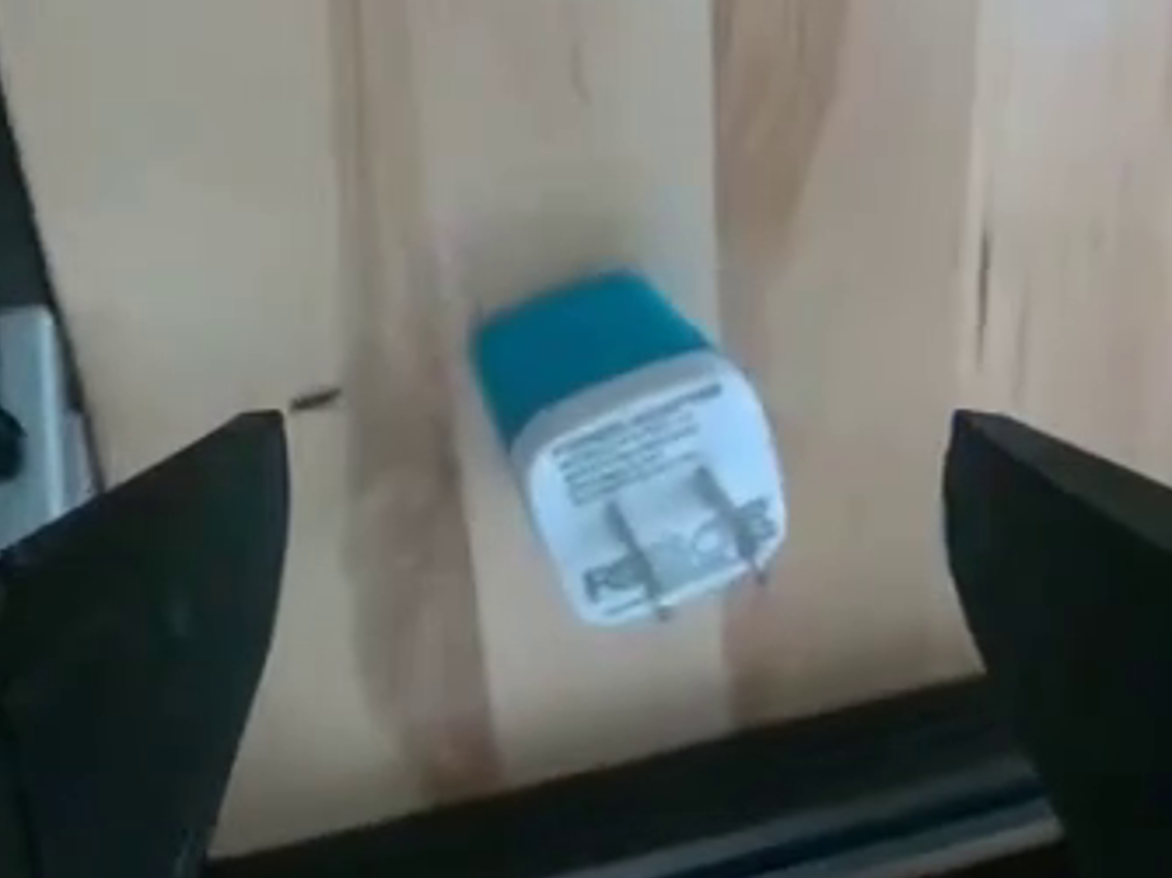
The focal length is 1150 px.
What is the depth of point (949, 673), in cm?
22.3
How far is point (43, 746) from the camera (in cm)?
6.2
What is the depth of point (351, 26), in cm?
15.3
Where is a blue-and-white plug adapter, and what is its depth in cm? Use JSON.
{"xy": [627, 411], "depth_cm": 14.3}
